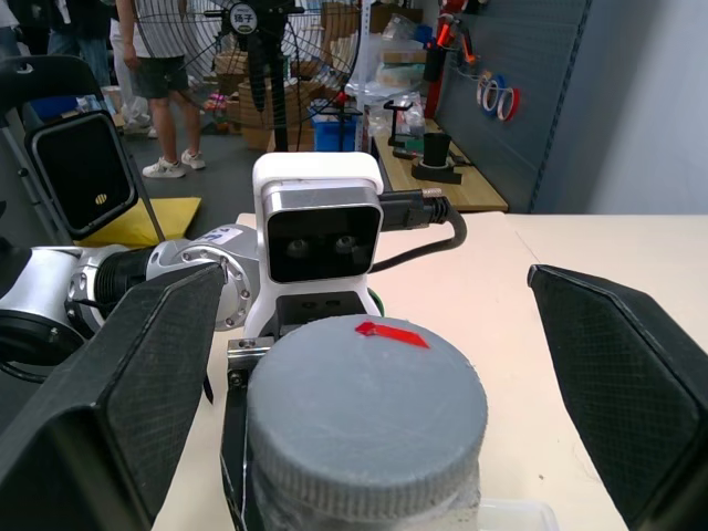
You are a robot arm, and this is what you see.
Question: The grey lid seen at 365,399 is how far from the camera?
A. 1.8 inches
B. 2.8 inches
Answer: B. 2.8 inches

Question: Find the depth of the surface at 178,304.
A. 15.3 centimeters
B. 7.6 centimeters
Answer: B. 7.6 centimeters

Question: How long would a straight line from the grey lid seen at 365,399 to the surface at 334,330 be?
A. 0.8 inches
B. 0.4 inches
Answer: A. 0.8 inches

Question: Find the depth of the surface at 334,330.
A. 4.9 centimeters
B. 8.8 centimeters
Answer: B. 8.8 centimeters

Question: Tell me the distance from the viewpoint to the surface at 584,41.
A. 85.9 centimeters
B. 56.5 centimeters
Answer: A. 85.9 centimeters

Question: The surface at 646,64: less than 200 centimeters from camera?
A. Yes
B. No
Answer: A. Yes

